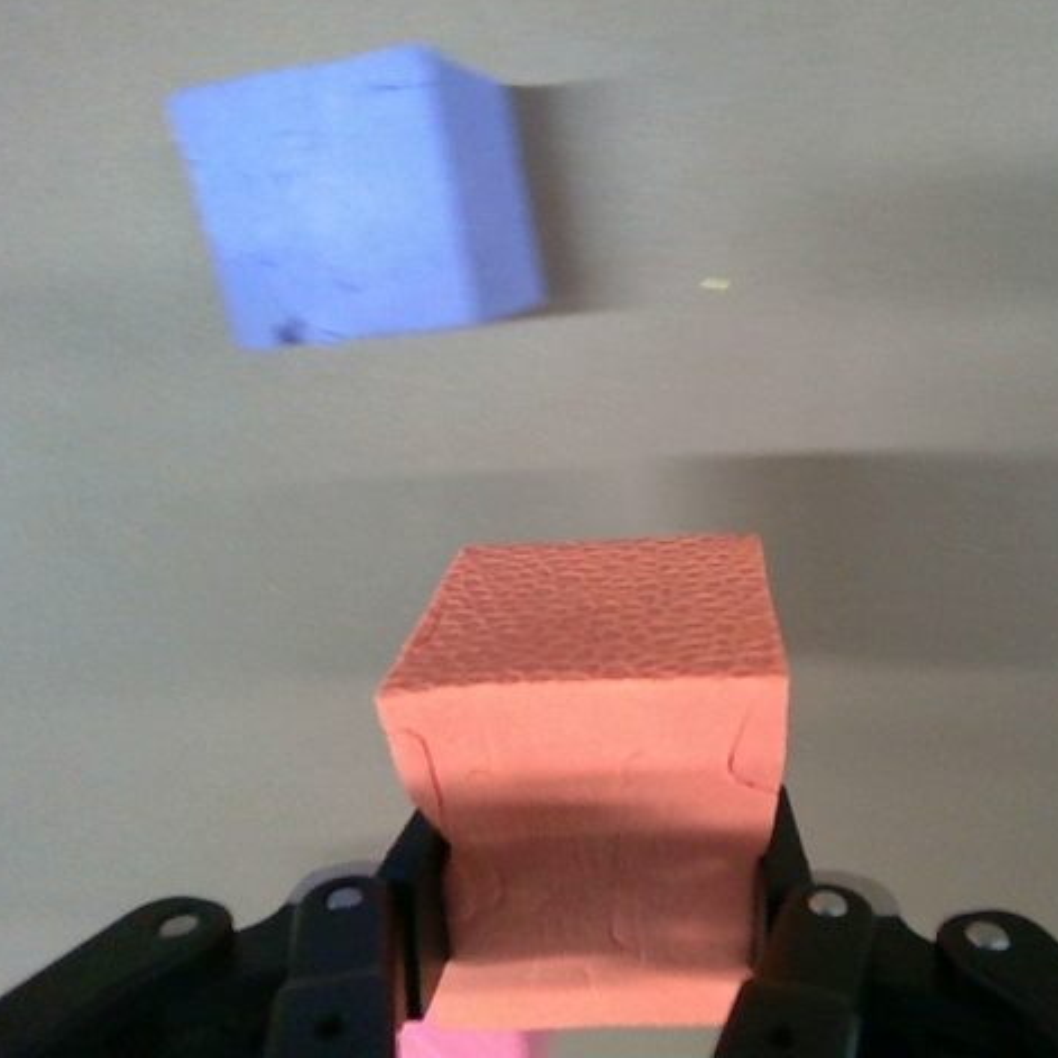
With the purple-blue cube at (358, 183) as reference, answer right or left: where is the orange block at (582, 697) in the image?

Right.

Which way does the purple-blue cube at (358, 183) need to move relative to the camera to reach the orange block at (582, 697), farther or closer?

Closer.

Hey, in this wrist-cam shot, is the orange block at (582, 697) down or up from the purple-blue cube at (358, 183)?

Down.

